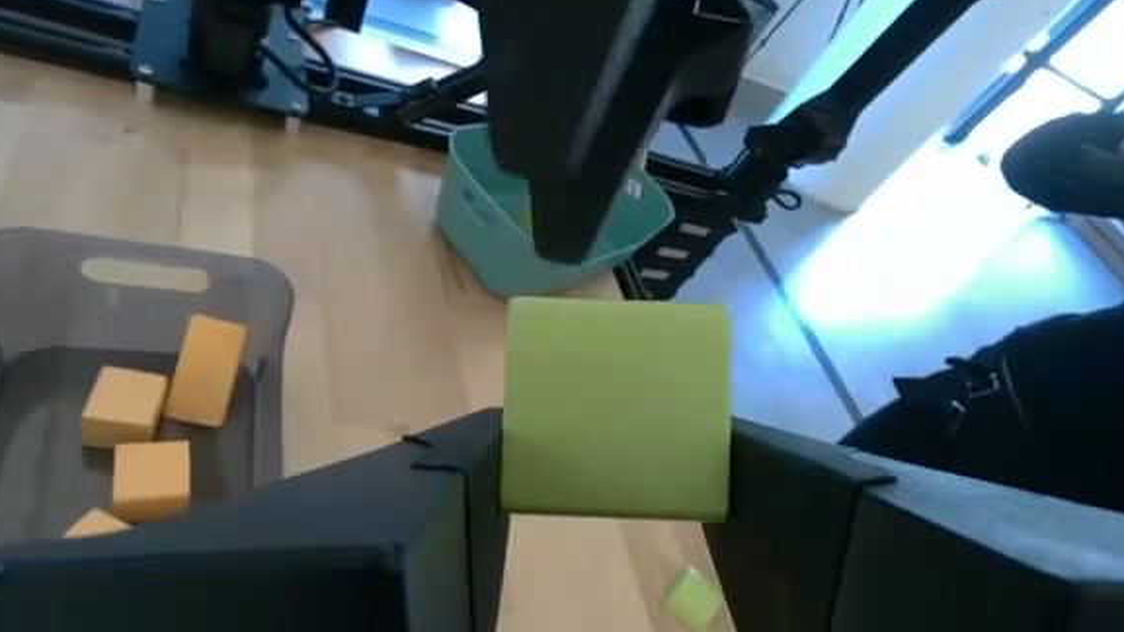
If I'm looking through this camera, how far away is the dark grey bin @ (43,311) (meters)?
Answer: Roughly 0.332 meters from the viewpoint.
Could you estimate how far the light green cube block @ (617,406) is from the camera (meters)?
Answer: I'd estimate 0.098 meters.
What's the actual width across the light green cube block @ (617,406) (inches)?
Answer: Roughly 1.4 inches.
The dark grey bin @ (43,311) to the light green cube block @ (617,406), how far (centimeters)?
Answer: Estimated: 36.6 centimeters.
